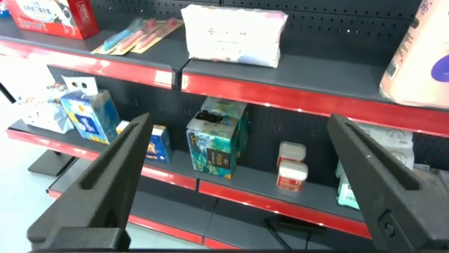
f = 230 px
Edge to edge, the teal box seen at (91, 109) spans 162 mm.
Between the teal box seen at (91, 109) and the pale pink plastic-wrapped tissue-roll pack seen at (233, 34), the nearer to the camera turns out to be the pale pink plastic-wrapped tissue-roll pack.
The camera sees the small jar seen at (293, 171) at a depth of 673 mm.
